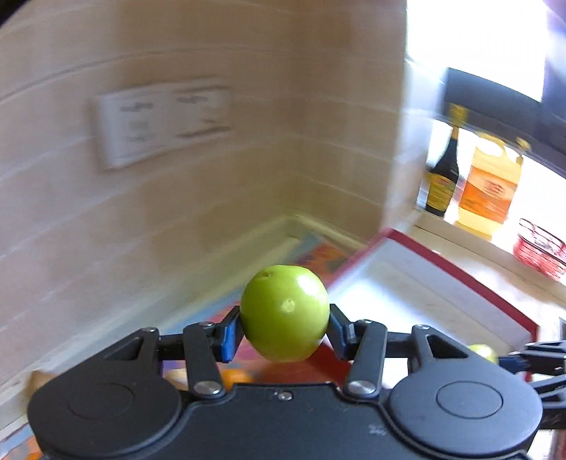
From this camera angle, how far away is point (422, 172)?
511 millimetres

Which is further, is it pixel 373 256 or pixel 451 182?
pixel 451 182

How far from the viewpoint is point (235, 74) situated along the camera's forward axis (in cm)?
30.6

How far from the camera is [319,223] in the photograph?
0.506 metres

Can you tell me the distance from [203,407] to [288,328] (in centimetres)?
6.6

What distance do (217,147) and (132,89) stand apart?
151 mm

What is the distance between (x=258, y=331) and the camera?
11.9 centimetres

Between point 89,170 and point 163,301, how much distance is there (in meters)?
0.216

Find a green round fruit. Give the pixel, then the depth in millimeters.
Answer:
(284, 313), 116 millimeters

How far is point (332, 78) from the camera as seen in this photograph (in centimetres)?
34.9

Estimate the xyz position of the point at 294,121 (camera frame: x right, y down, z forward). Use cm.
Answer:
(1.7, -22.5, 43.6)

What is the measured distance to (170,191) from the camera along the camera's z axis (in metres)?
0.316

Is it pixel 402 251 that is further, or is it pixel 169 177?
pixel 402 251

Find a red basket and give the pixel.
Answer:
(539, 249)

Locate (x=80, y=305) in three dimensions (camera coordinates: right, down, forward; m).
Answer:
(-0.264, 0.075, 0.261)

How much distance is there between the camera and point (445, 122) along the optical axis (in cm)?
47.7

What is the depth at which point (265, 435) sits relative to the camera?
0.149 ft

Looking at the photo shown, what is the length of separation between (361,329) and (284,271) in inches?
1.82

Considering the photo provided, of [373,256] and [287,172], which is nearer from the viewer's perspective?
[373,256]
